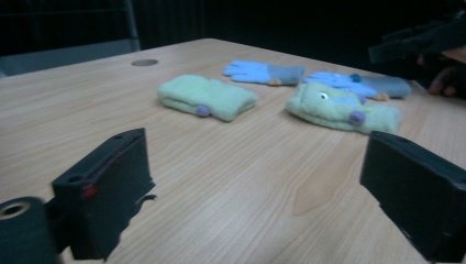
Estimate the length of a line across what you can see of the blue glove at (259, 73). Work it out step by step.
Actual size ≈ 12.7 cm
Edges: (224, 70), (301, 77)
Size in the image = √((301 − 224)² + (77 − 70)²) = 77 px
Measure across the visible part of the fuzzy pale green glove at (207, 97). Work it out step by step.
Actual size ≈ 11.0 cm
Edges: (161, 87), (250, 107)
Size in the image = √((250 − 161)² + (107 − 87)²) = 91 px
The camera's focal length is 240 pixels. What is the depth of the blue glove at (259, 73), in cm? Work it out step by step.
Distance = focal length × actual size ÷ size in the image = 240 × 12.7 ÷ 77 = 39.6 cm
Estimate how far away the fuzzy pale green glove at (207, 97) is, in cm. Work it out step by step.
Distance = focal length × actual size ÷ size in the image = 240 × 11.0 ÷ 91 = 29.0 cm
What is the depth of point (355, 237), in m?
0.148
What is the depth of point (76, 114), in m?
0.274
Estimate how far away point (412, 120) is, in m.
0.281
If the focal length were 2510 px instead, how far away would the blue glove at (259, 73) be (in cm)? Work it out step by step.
Distance = focal length × actual size ÷ size in the image = 2510 × 12.7 ÷ 77 = 414.0 cm
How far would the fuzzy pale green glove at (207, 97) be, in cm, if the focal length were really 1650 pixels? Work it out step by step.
Distance = focal length × actual size ÷ size in the image = 1650 × 11.0 ÷ 91 = 199.5 cm
